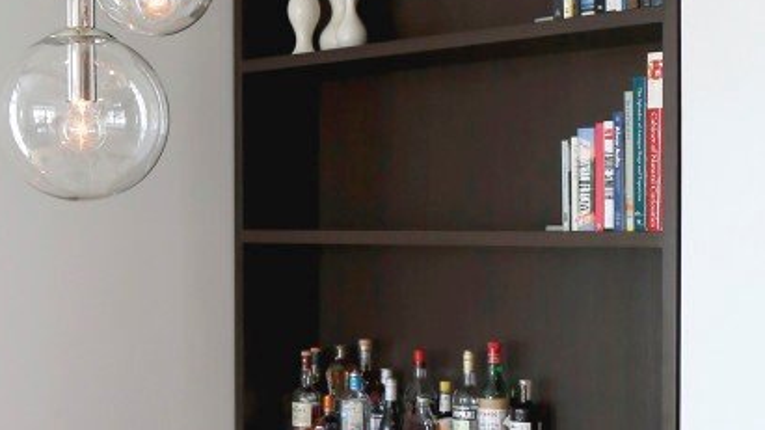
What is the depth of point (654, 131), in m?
3.58
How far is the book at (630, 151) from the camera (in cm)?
366.8
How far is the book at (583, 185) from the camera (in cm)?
380.1
